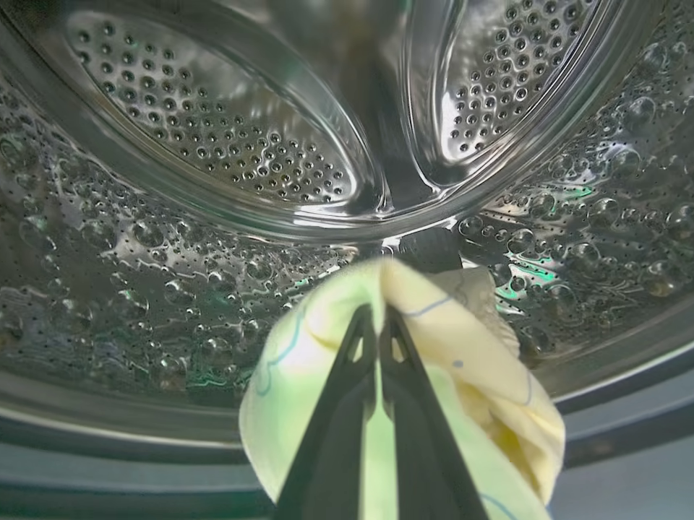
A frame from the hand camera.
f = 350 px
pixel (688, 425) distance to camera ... 116 mm
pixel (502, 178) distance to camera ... 318 mm
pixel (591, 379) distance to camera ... 150 mm
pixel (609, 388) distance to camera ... 142 mm
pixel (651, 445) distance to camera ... 124 mm
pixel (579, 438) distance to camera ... 145 mm
